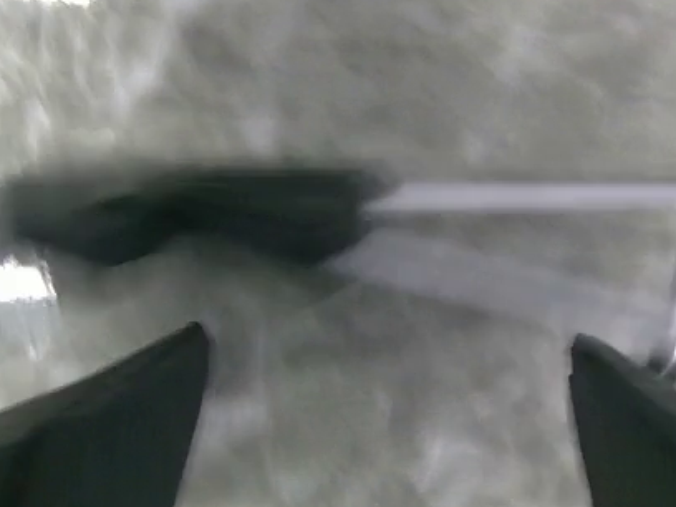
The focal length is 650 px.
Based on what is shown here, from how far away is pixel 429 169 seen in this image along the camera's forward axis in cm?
16.4

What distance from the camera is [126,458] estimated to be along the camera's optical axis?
0.113 m

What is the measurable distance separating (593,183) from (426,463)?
9.6cm

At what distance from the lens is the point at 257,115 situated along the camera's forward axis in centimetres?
15.1

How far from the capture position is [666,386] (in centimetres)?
10.5

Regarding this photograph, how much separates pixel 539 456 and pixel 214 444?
10.2cm

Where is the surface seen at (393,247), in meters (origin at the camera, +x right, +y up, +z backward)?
(0.015, 0.001, -0.169)

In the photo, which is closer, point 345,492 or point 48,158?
point 48,158

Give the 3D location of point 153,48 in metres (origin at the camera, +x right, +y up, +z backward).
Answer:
(-0.039, 0.043, -0.143)

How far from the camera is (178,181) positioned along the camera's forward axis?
15.2 cm

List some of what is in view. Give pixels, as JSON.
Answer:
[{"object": "wire stand", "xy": [539, 201]}]

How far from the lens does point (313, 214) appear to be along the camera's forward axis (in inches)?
6.19

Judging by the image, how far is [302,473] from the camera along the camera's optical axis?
18.4 centimetres

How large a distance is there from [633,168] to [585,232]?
0.075ft

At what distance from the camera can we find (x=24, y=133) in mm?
143

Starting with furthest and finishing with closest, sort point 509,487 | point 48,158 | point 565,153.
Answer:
point 509,487 > point 565,153 > point 48,158

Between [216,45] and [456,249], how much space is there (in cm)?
7.8

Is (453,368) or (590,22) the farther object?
(453,368)
